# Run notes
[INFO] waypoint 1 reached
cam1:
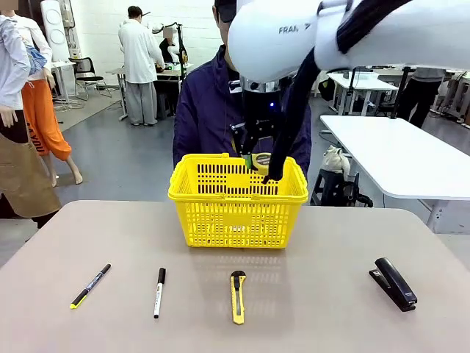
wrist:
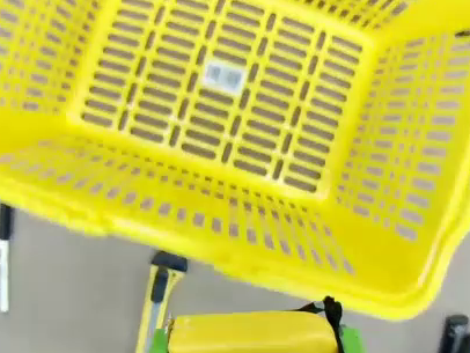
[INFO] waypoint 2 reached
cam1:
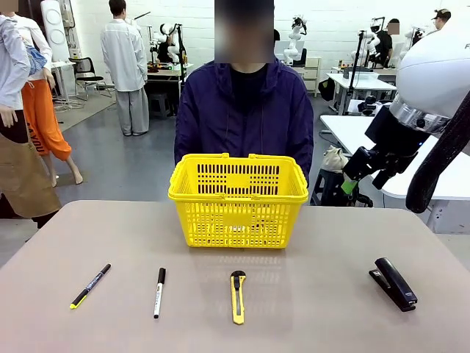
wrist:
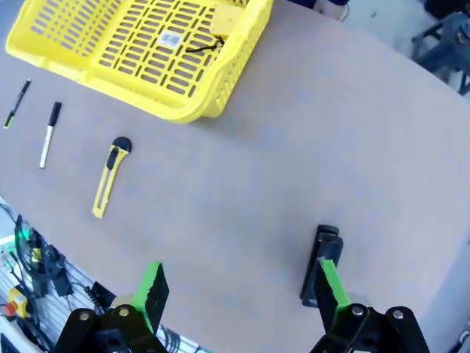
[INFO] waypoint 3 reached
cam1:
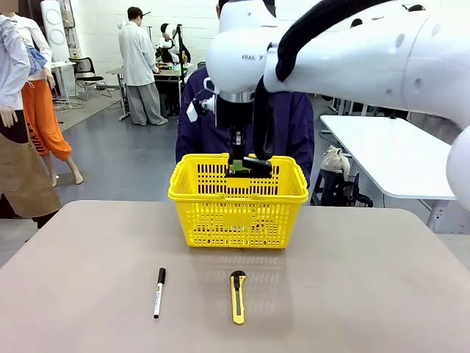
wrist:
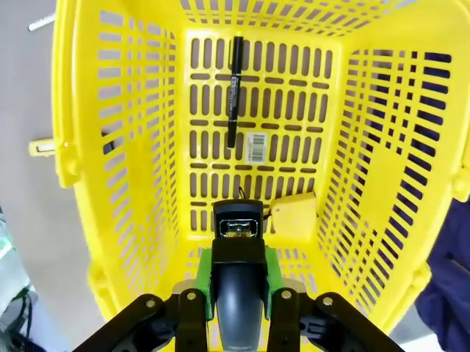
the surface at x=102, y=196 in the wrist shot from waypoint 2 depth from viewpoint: 16 in.
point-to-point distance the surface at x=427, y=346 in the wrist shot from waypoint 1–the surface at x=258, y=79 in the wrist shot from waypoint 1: 14 in.
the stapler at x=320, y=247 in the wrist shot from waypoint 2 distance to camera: 12 in.
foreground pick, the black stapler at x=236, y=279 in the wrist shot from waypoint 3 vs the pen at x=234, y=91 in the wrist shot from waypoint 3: The black stapler.
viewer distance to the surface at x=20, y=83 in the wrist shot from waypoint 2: 18 in.
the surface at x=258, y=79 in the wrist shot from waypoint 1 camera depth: 16 in.
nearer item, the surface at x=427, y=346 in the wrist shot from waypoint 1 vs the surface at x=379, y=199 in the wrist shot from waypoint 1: The surface at x=379, y=199 in the wrist shot from waypoint 1.
